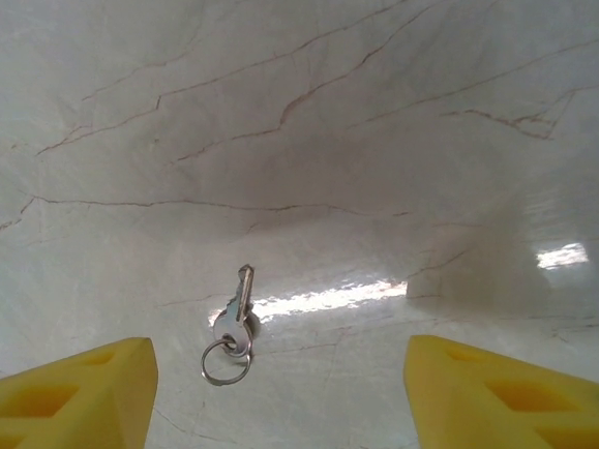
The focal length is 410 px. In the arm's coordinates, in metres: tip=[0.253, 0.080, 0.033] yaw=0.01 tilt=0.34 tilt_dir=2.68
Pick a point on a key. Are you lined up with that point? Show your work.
Key: pixel (243, 306)
Where the gripper would land: (304, 302)
Error right in the image ≈ -0.018 m
Error up in the image ≈ -0.005 m
Image right, in the arm's axes = (cos(yaw), sin(yaw)) = (cos(0.01), sin(0.01)) = (1.000, 0.010)
Image up, in the arm's axes = (-sin(yaw), cos(yaw)) = (-0.010, 1.000)
Move = error right * image right + error up * image up = -0.018 * (1.000, 0.010) + (-0.005) * (-0.010, 1.000) = (-0.018, -0.005) m
Goal = tip + move = (0.253, 0.080) + (-0.018, -0.005) = (0.235, 0.075) m
Distance to move = sqrt((-0.018)^2 + (-0.005)^2) = 0.019 m
Lined up (within 0.02 m)? 0.019 < 0.02, so yes
